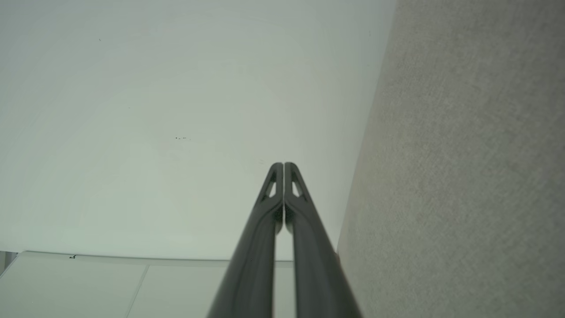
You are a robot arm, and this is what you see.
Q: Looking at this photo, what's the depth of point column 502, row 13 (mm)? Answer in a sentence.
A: The distance from the camera to point column 502, row 13 is 128mm.
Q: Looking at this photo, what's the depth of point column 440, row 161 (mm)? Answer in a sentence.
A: The distance from the camera to point column 440, row 161 is 186mm.
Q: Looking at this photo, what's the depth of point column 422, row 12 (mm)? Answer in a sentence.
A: The distance from the camera to point column 422, row 12 is 214mm.
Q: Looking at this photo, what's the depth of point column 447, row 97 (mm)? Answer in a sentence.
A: The distance from the camera to point column 447, row 97 is 179mm.
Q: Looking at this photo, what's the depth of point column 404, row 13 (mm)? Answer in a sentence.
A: The distance from the camera to point column 404, row 13 is 250mm.
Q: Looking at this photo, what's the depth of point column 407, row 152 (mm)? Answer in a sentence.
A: The distance from the camera to point column 407, row 152 is 236mm.
